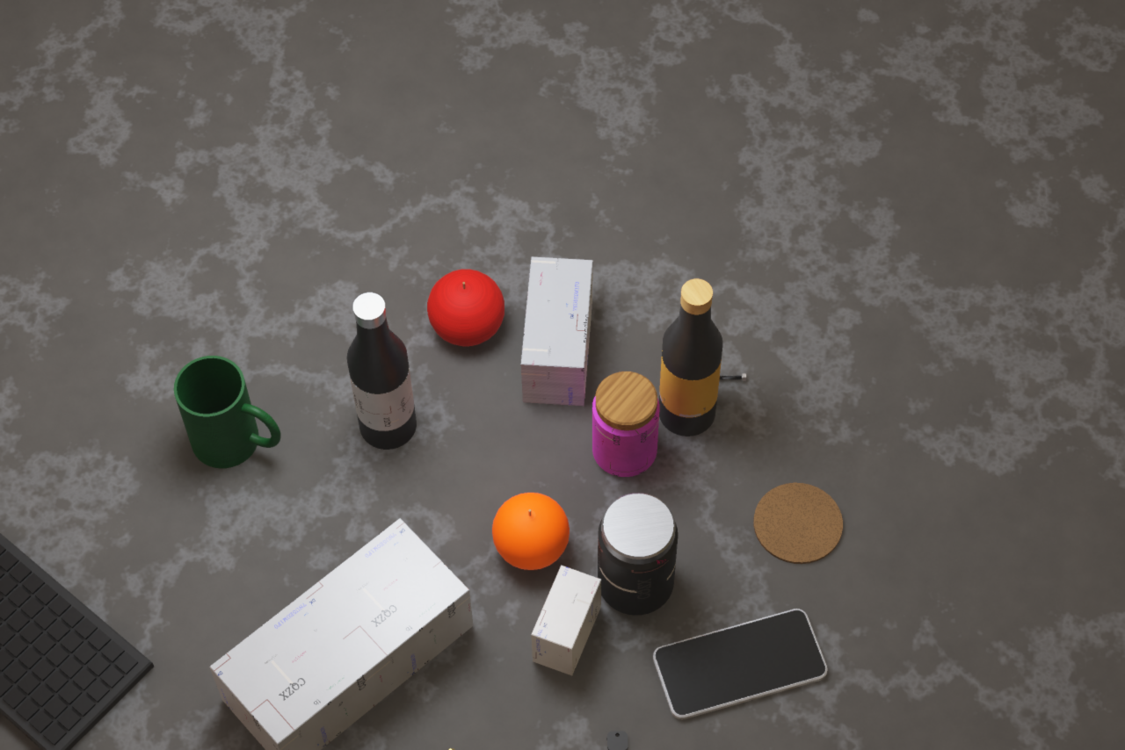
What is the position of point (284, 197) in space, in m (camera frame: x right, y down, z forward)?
(-0.310, -0.199, 2.384)

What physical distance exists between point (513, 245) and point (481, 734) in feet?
1.866

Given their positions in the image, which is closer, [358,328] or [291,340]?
[358,328]

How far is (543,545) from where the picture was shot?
209.7 centimetres

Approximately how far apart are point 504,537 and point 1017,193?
2.373ft

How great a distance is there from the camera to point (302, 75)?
2471 mm

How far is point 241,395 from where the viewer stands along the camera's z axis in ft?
6.981

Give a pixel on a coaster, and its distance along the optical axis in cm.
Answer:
[798, 522], 216.8 cm

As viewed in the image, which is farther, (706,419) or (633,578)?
(706,419)

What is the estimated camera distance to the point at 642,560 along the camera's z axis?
201.5 centimetres

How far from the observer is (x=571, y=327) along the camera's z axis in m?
2.200

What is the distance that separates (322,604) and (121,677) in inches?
8.49

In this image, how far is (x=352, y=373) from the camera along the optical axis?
6.925 ft

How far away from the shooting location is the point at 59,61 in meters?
2.485

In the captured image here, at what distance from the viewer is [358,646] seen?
201.5 cm

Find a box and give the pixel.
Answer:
[344, 643]

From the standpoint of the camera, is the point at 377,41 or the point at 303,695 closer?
the point at 303,695

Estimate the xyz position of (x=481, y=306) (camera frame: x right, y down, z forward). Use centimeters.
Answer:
(-8.5, -7.1, 222.6)

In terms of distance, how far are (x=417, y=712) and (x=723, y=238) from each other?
0.638m
